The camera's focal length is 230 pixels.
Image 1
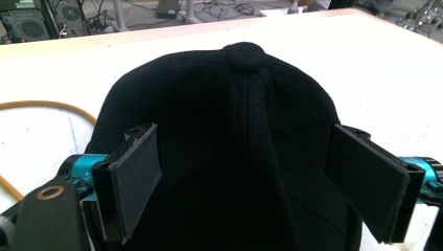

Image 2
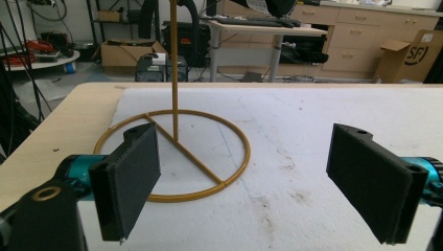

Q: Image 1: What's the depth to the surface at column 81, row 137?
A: about 19.9 cm
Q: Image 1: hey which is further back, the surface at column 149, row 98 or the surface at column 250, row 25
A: the surface at column 250, row 25
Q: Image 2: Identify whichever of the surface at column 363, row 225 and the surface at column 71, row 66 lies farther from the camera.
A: the surface at column 71, row 66
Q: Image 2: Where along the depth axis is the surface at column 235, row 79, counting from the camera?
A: about 258.7 cm
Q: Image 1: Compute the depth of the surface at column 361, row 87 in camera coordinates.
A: about 31.6 cm
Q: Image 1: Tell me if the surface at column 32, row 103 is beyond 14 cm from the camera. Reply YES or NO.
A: YES
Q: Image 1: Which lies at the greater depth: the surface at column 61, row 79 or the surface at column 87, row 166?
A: the surface at column 61, row 79
